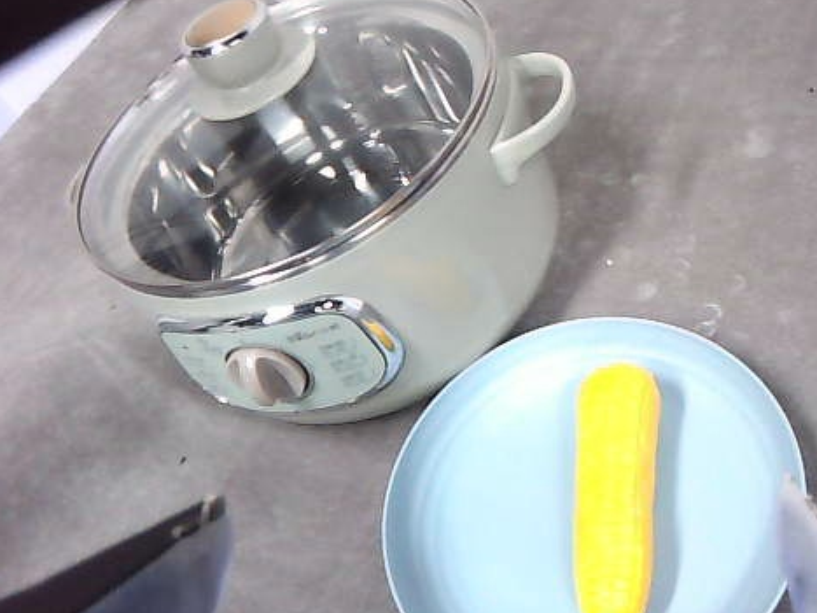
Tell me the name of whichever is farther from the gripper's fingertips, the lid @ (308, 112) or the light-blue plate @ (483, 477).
The lid.

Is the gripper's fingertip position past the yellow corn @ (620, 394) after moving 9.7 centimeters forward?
No.

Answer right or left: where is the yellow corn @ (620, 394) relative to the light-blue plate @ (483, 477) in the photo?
Right.

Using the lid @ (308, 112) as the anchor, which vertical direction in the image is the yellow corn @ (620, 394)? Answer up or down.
Down.

